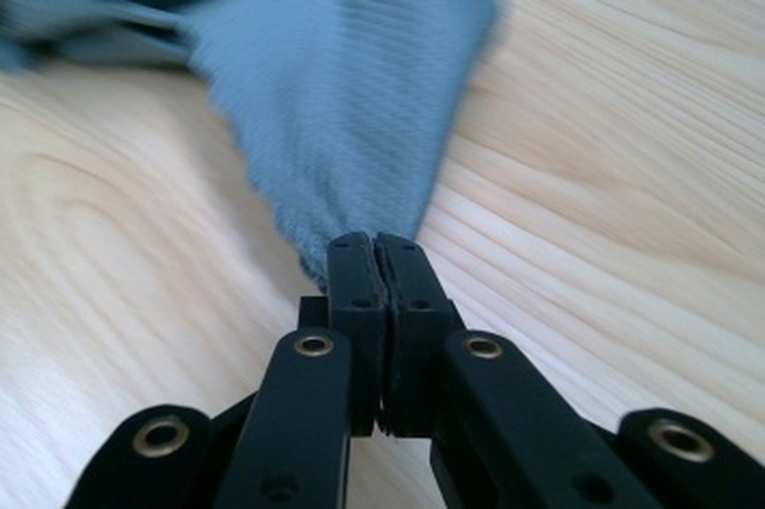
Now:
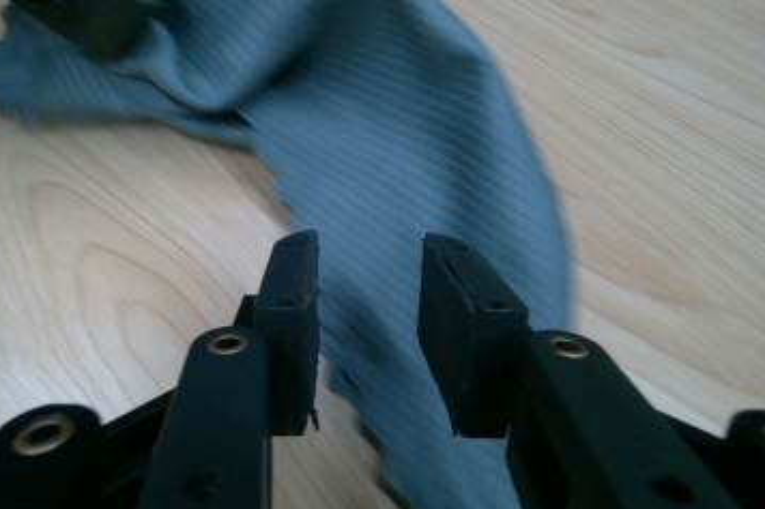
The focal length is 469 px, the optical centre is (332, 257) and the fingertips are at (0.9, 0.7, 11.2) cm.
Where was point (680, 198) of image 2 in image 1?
[593, 93]
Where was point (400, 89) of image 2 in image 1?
out of view
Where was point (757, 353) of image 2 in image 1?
[659, 220]
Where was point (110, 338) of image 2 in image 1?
[54, 232]
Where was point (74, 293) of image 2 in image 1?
[16, 195]
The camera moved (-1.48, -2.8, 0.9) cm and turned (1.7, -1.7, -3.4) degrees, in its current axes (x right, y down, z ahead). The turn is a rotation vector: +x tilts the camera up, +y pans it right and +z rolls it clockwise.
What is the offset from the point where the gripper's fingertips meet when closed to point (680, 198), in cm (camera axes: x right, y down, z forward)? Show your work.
In image 1: (593, 93)
Lens distortion: small
Corrected for the turn = (593, 93) rotated by (-1.7, 1.7, 3.4) degrees = (618, 122)
Parallax in y = 122 − 198 = -76 px
Pixels from centre = 122 − 257 = -135 px
Depth = (focal length × move down − pixels from centre × move ahead) / parallax = (469 × (-2.8) − (-135) × 0.9) / (-76) = (-1313.2 − (-121.5)) / (-76) = -1191.7 / (-76) = 15.7 cm
Right of the camera ≈ 11.8 cm
Down from the camera ≈ -2.0 cm
From the fingertips = (right, down, depth) − fingertips = (11.8, -2.0, 15.7) − (0.9, 0.7, 11.2) = (10.9, -2.7, 4.5) cm
Between the fingers? no
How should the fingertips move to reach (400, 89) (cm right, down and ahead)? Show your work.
In image 1: out of view, so can't triangulate
Depth ≈ 13.0 cm
Right of the camera = (x − centre x) × depth / focal length = (400 − 332) × 13.0 / 469 = 1.9 cm
Down from the camera = (y − centre y) × depth / focal length = (89 − 257) × 13.0 / 469 = -4.7 cm
From the fingertips = (right, down, depth) − fingertips = (1.9, -4.7, 13.0) − (0.9, 0.7, 11.2) = (1.0, -5.4, 1.8) cm
Between the fingers? no
